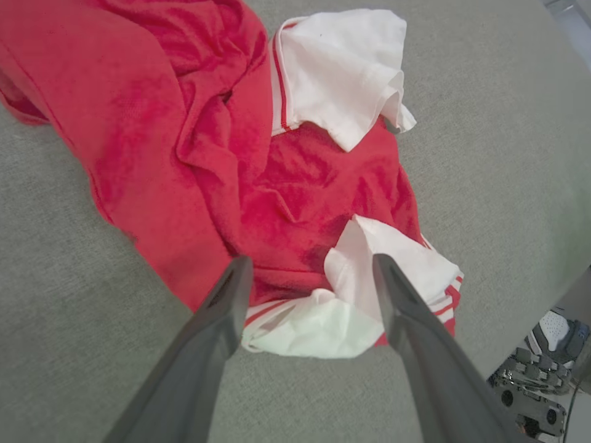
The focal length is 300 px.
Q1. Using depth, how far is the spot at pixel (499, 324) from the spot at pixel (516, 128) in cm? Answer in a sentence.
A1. The distance separating the spot at pixel (499, 324) and the spot at pixel (516, 128) is roughly 18.4 cm.

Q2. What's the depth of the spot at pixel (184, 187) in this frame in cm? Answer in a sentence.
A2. The picture puts the spot at pixel (184, 187) at a depth of 13.1 cm.

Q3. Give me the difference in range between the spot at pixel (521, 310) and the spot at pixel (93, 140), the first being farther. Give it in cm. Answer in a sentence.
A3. The extra depth of the spot at pixel (521, 310) over the spot at pixel (93, 140) is 11.7 cm.

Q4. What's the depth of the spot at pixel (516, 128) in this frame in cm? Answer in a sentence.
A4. The camera's distance to the spot at pixel (516, 128) comes out to 27.0 cm.

